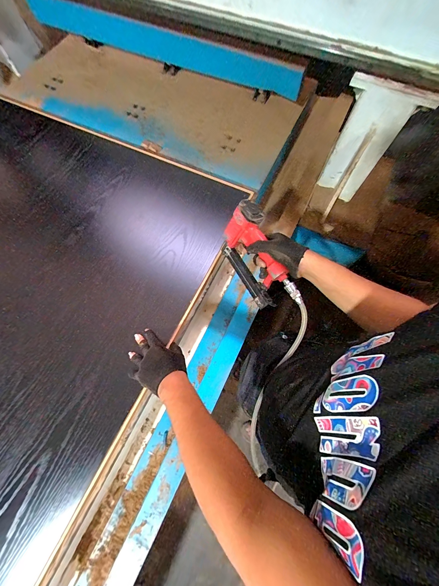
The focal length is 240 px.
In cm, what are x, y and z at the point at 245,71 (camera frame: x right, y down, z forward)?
(8.8, -76.2, 83.7)

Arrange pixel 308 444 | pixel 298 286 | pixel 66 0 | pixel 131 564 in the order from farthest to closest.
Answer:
pixel 66 0
pixel 131 564
pixel 298 286
pixel 308 444

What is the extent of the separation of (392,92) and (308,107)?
0.317 m

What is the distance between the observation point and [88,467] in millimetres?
539

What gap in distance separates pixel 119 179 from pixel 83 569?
3.604 ft

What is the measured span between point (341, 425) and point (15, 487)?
689 millimetres

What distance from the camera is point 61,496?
520mm

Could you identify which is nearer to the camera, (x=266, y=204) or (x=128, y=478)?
(x=128, y=478)

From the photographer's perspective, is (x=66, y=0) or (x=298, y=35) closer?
(x=298, y=35)

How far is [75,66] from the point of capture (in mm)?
1105

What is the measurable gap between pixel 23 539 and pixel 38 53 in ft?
6.134

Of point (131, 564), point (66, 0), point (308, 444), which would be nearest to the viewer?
point (308, 444)

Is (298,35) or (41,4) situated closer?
(298,35)

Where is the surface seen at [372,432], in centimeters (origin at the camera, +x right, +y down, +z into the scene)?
(14.8, 13.5, 23.5)

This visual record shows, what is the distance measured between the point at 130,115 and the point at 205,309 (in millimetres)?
813

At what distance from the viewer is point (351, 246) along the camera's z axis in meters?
0.982

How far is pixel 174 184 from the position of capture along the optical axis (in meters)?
0.826

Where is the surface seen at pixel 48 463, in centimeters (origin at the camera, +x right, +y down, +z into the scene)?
(-38.1, 38.1, 54.2)

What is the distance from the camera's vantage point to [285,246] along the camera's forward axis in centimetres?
50.5

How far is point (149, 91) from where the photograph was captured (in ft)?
3.673

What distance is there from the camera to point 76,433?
22.30 inches

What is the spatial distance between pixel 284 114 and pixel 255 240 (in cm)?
69.6

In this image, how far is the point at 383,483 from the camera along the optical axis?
0.669 feet
